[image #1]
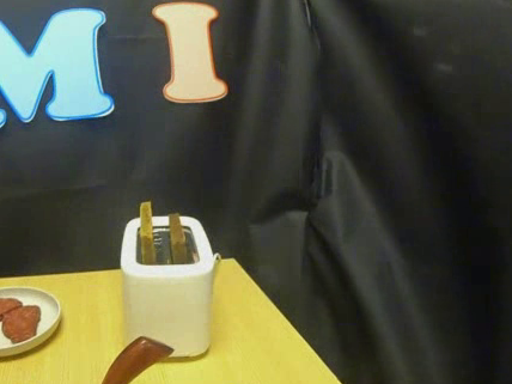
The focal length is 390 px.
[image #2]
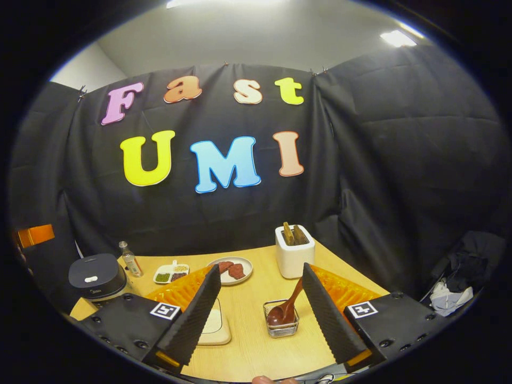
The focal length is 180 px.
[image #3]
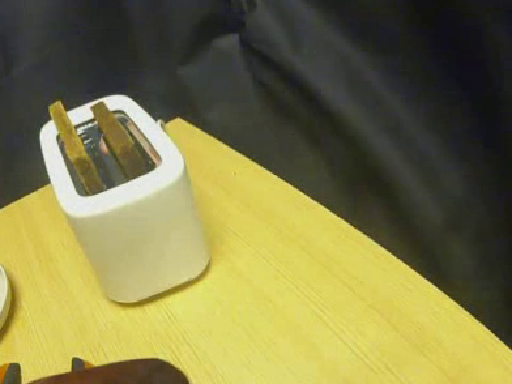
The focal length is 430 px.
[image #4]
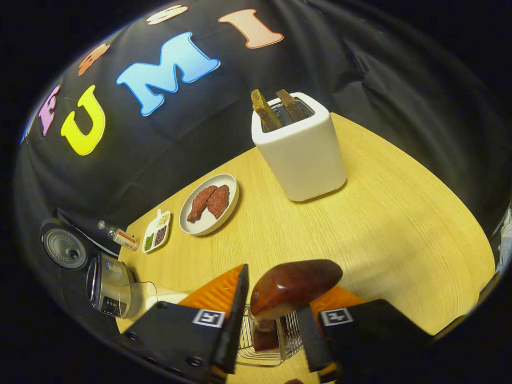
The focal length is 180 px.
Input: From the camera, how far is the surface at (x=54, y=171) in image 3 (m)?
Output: 0.38
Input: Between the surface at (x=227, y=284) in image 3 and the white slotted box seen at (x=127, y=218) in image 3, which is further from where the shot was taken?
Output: surface at (x=227, y=284) in image 3
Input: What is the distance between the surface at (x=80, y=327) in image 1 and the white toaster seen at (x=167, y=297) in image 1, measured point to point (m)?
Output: 0.20
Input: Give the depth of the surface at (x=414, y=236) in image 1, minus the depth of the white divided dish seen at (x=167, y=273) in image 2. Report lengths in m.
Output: 0.26
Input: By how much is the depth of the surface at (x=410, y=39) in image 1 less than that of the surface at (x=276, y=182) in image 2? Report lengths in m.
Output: 0.21
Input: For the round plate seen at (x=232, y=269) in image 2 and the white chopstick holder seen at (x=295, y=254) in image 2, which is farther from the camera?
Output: round plate
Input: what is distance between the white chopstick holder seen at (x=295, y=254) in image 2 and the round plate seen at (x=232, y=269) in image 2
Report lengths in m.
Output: 0.28
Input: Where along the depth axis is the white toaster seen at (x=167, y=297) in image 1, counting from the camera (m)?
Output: 0.46
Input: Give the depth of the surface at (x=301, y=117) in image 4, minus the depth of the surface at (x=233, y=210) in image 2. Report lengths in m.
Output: -0.73
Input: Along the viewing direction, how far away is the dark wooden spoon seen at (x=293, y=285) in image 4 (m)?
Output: 0.06
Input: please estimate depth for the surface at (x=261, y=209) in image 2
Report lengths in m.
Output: 0.99
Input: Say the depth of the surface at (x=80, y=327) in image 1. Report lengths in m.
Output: 0.53
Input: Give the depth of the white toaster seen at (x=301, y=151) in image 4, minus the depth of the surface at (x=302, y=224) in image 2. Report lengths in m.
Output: -0.85
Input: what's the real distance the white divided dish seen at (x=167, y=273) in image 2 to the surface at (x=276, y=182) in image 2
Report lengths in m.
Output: 0.81
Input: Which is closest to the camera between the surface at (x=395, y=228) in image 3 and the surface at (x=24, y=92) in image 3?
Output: surface at (x=24, y=92) in image 3
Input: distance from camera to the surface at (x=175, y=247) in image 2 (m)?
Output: 0.88
